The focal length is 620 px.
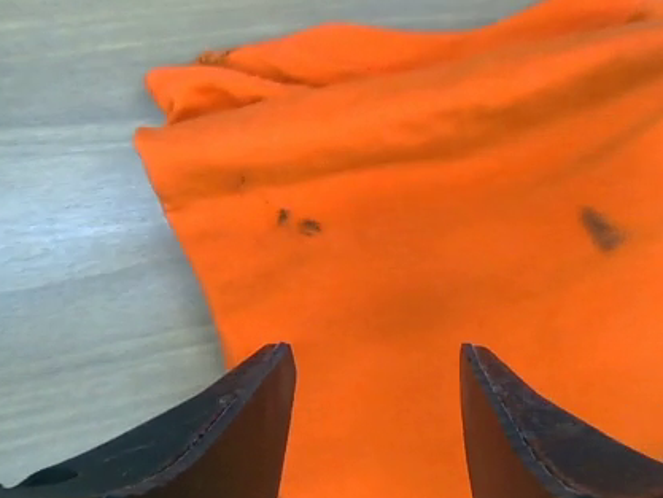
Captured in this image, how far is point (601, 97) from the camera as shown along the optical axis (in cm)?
23.5

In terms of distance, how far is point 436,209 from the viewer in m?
0.238

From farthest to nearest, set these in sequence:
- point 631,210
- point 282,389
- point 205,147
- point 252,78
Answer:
point 631,210, point 252,78, point 205,147, point 282,389

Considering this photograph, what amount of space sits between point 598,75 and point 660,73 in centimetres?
3.2

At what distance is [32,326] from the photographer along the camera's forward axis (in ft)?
0.768

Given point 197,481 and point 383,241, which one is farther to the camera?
point 383,241

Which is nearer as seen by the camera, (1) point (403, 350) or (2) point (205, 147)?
(2) point (205, 147)

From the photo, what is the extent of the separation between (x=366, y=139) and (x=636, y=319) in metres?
0.143

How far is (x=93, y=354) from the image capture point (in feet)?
0.779

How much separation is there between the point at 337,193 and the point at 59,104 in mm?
103

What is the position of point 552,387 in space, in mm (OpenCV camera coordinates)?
(92, 57, 248)

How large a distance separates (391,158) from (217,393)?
0.137 meters

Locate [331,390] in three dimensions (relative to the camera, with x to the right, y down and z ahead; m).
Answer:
(0.000, 0.054, 0.234)

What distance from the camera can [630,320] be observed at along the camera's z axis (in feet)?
0.839

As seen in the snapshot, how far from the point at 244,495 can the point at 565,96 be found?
0.189 m

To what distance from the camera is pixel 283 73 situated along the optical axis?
24.1 centimetres

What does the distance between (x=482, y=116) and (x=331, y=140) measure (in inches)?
2.19

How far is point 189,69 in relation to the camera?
232 mm

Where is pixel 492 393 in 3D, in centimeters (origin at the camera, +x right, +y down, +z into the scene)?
(2.8, 2.5, 10.3)

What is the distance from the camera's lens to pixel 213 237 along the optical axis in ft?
0.726

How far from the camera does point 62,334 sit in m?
0.236

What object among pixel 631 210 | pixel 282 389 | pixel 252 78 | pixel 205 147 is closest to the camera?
pixel 282 389
